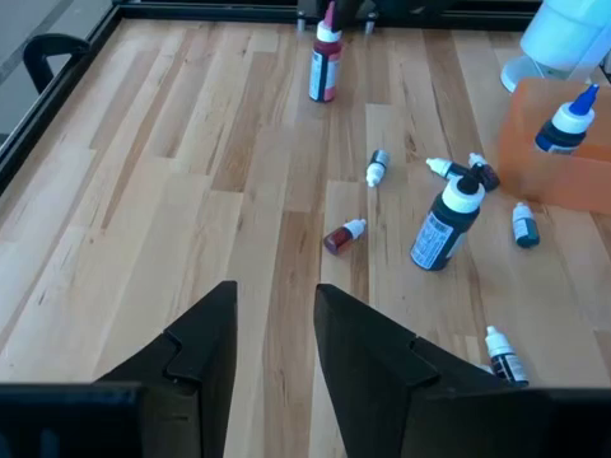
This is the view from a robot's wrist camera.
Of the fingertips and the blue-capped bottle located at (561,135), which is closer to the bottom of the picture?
the fingertips
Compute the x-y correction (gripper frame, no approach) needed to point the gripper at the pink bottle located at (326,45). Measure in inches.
right 3.1, up 3.8
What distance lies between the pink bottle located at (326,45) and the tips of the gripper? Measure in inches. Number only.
17.1
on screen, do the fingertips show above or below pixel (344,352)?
above
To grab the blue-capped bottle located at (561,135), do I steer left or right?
right
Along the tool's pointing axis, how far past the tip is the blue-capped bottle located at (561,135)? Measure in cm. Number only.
27.7
